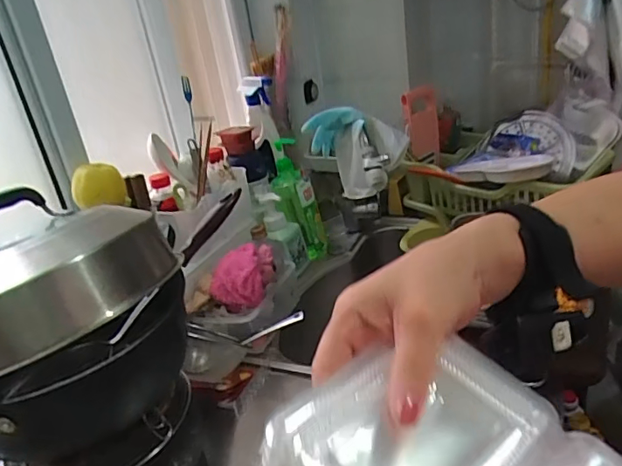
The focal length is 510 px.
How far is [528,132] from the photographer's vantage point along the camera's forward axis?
1.158 metres

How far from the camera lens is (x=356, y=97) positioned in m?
1.313

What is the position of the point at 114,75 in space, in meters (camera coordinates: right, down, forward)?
(-0.413, -0.332, 1.106)

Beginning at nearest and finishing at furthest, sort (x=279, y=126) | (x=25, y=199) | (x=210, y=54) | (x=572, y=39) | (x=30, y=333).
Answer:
1. (x=30, y=333)
2. (x=25, y=199)
3. (x=572, y=39)
4. (x=279, y=126)
5. (x=210, y=54)

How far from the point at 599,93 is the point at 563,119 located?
0.302 ft

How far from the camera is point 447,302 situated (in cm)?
26.5

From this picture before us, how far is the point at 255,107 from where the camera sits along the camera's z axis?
3.661 ft

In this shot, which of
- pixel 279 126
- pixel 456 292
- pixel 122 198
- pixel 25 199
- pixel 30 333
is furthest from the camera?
pixel 279 126

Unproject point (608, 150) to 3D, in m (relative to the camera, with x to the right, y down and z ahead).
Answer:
(0.601, -0.167, 0.987)

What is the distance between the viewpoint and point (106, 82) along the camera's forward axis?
1111 millimetres

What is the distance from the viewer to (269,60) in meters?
1.189

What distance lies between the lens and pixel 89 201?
30.61 inches

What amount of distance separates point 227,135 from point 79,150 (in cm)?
30.9

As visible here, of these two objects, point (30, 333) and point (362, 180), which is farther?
point (362, 180)

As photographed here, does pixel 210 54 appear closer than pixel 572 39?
No

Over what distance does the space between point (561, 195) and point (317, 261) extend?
30.26 inches

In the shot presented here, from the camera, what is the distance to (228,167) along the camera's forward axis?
1.055 metres

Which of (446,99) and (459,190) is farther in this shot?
(446,99)

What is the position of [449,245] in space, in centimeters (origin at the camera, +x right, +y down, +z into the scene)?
(7.9, 0.7, 28.4)

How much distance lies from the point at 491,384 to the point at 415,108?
1.030 m

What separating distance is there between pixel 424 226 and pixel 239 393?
2.036 feet

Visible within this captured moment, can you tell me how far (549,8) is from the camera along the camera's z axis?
44.75 inches

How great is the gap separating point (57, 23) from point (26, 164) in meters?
0.412
